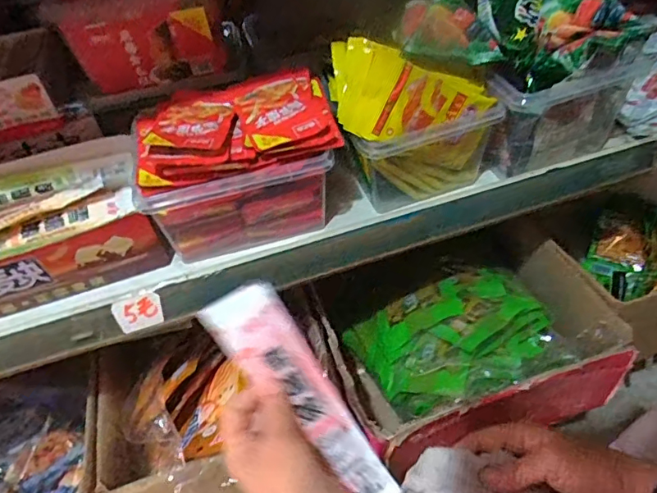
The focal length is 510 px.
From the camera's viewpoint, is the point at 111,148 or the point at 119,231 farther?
the point at 111,148

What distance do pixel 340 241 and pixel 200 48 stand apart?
256 mm

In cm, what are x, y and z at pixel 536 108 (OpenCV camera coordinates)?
(20.1, -13.3, 48.9)

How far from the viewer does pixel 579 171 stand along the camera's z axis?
0.550 metres

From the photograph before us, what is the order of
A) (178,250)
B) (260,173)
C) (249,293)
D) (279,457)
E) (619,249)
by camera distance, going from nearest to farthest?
(279,457)
(249,293)
(260,173)
(178,250)
(619,249)

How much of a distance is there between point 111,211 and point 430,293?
39.4cm

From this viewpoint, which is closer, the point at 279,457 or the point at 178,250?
the point at 279,457

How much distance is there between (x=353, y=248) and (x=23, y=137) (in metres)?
0.405

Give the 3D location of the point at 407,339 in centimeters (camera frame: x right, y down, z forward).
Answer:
(10.1, 11.8, 64.9)

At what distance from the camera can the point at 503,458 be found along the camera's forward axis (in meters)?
0.398

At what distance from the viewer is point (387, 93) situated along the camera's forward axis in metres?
0.449

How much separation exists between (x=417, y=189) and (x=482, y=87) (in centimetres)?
12.2

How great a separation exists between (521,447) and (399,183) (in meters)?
0.272

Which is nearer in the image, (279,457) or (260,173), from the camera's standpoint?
(279,457)

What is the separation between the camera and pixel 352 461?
388 millimetres

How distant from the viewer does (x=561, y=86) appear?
479 mm

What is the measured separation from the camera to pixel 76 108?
1.979 feet

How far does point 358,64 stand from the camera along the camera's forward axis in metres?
0.480

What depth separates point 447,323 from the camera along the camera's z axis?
62.5 cm

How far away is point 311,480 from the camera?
0.329m

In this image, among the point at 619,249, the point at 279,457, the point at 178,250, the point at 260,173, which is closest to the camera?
the point at 279,457

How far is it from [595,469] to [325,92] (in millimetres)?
406

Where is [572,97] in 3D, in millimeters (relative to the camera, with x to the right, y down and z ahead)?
(233, -142, 481)
